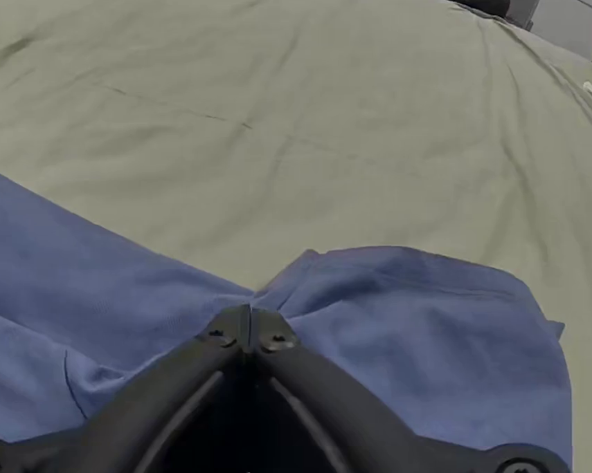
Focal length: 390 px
nearer of the point at <373, 140> and the point at <79, 125> = The point at <79, 125>
the point at <400, 181> camera distance = 12 in
camera-to-point at <577, 319> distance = 10 in
measured distance the point at <577, 319> to the point at <21, 189> = 15 in
lens-to-point at <34, 159> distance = 9 in
